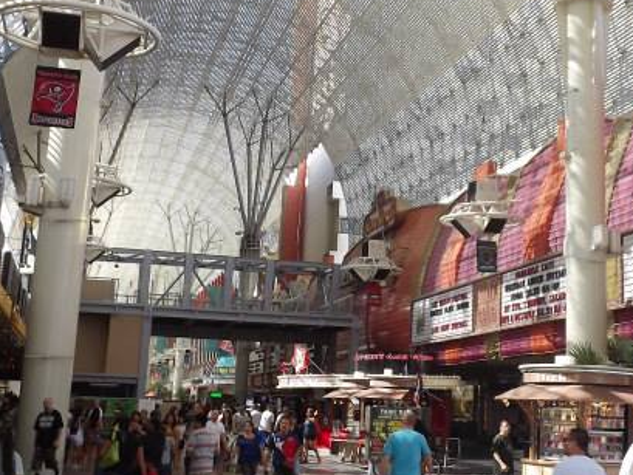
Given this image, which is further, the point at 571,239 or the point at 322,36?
the point at 322,36

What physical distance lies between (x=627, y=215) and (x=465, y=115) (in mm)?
28043

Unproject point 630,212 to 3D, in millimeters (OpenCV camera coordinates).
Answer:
(8002, -603, 28441)

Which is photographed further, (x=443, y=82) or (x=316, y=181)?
(x=316, y=181)

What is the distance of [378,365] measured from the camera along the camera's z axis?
53330 millimetres

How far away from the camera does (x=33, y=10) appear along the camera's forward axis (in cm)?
1914

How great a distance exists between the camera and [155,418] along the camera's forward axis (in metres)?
17.2

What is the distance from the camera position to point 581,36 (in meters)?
26.0

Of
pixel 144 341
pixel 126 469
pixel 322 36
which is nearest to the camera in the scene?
pixel 126 469

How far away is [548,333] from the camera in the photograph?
1324 inches

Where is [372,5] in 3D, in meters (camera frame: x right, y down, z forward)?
(2.95, -12.39, 60.19)

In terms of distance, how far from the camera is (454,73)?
185 ft

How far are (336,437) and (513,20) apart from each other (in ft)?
61.9

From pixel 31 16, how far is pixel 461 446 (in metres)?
30.4

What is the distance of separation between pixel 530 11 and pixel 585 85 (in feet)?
71.7

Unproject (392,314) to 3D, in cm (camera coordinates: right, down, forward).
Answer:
(336, 336, 5030)

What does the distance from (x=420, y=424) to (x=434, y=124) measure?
29189 mm

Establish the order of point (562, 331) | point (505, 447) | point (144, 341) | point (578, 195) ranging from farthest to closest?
1. point (144, 341)
2. point (562, 331)
3. point (578, 195)
4. point (505, 447)

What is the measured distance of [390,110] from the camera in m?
66.4

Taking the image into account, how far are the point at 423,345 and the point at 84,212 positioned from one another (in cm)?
2328

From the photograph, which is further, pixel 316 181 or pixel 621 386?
pixel 316 181

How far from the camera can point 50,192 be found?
1021 inches

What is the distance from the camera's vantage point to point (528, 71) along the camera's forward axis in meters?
47.9
